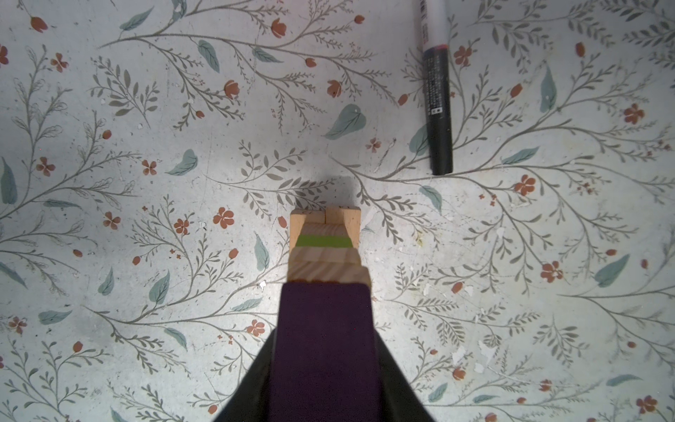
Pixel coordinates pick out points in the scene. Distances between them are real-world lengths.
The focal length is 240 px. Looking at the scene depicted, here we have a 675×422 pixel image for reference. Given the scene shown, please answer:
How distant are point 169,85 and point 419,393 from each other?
0.325 metres

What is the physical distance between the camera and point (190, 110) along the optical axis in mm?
181

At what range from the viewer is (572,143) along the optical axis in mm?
183

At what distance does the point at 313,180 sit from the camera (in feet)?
0.620

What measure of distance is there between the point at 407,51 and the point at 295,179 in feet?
0.401

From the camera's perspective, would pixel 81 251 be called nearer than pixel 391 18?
No

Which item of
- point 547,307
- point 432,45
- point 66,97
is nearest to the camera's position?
point 432,45

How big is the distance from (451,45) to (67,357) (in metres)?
0.410

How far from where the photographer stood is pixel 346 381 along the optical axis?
6.2cm

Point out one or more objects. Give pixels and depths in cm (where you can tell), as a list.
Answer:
- lime-green block [320, 241]
- purple block [326, 350]: 6.4 cm
- black marker [436, 102]: 16.6 cm

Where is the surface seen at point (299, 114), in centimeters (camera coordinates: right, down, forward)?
(-2.0, -6.5, 18.1)

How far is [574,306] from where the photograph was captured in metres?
0.205

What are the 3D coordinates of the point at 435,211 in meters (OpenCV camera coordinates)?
(0.089, 0.004, 0.192)

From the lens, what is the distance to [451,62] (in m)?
0.174

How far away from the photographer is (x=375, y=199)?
0.627 feet

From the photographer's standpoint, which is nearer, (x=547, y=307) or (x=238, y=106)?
(x=238, y=106)

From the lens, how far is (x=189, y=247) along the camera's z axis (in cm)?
19.8

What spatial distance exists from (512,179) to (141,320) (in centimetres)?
33.3
